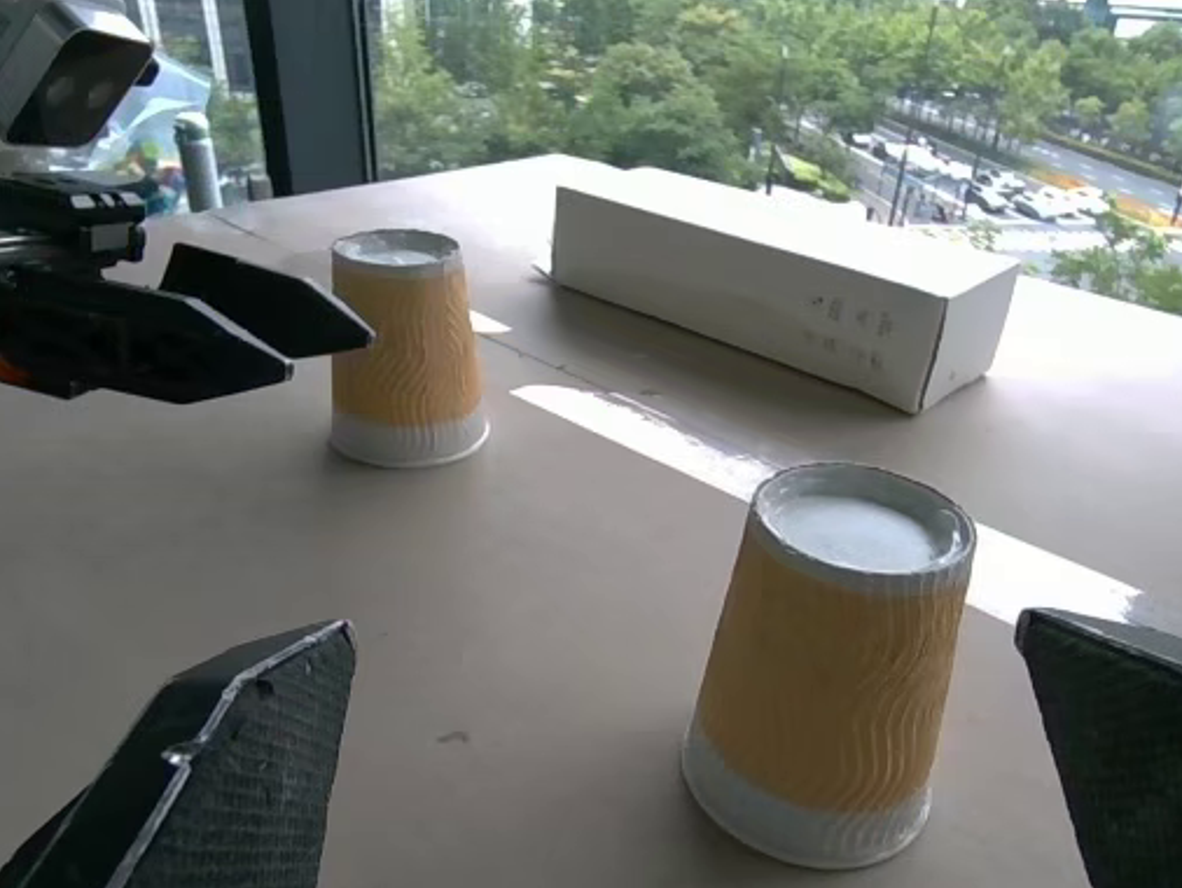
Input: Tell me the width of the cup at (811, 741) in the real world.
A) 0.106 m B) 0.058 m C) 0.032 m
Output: B) 0.058 m
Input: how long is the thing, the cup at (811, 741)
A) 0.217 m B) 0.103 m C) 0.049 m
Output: B) 0.103 m
